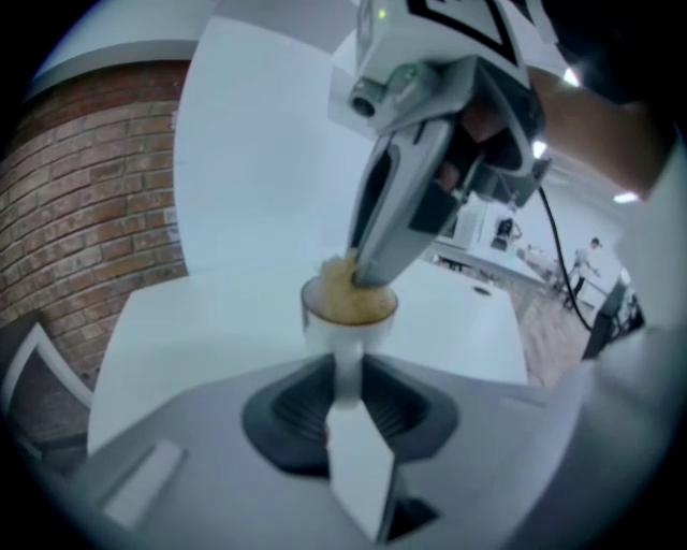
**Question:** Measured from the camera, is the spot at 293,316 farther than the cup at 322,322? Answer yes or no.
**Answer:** yes

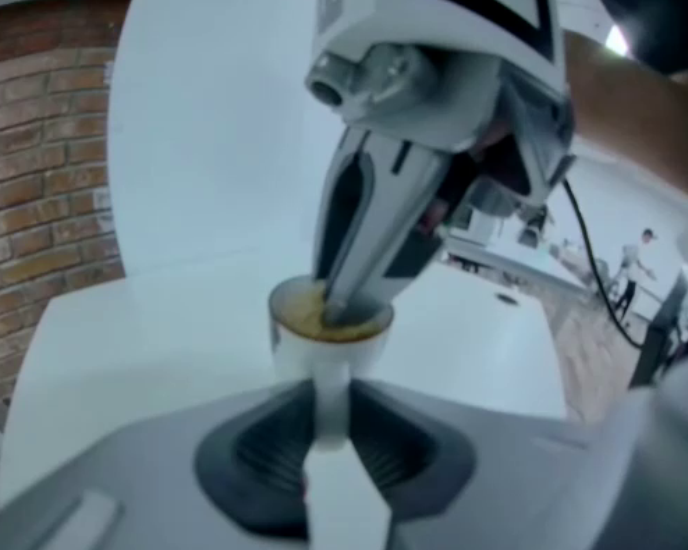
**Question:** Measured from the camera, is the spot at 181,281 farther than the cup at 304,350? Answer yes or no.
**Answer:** yes

